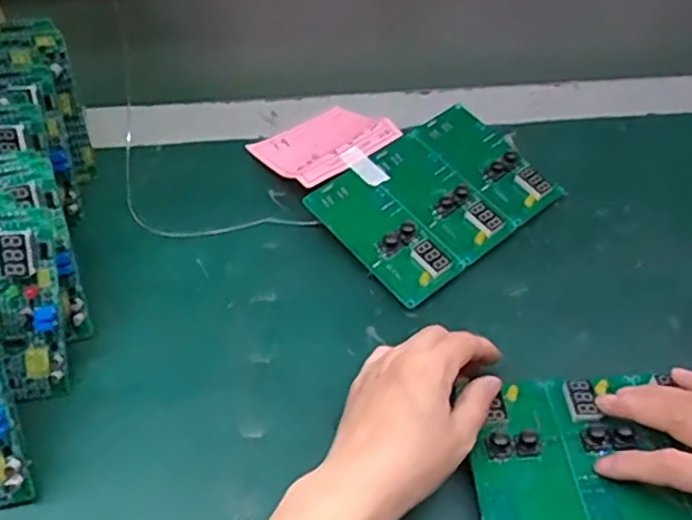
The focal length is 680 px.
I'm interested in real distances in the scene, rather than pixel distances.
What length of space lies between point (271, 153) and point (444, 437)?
26.2cm

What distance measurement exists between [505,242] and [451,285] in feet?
0.17

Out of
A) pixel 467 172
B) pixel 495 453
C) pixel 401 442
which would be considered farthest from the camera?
pixel 467 172

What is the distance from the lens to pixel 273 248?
0.45 m

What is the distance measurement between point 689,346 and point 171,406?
0.31 meters

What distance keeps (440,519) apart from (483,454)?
39mm

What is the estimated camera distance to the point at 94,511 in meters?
0.34

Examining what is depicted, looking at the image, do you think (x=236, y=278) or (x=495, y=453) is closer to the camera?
(x=495, y=453)

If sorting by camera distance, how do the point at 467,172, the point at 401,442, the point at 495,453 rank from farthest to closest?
the point at 467,172, the point at 495,453, the point at 401,442

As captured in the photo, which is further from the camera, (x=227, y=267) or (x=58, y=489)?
(x=227, y=267)

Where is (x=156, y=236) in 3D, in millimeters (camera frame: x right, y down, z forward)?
(-128, -16, 461)

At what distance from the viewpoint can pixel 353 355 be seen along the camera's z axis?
0.40m

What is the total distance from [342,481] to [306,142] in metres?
0.27

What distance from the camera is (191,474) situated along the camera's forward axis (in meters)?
0.35

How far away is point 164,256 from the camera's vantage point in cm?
45.2

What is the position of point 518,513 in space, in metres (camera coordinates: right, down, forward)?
(0.083, 0.121, 0.322)

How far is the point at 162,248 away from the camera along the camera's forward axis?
45.6 centimetres

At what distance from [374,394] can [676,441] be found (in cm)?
15.1

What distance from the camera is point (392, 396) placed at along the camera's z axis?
31.4 centimetres

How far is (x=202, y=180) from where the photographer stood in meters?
0.49

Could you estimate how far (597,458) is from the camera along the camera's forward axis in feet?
1.11

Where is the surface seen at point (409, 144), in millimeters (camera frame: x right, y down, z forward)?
(45, -82, 479)

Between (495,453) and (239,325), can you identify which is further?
(239,325)
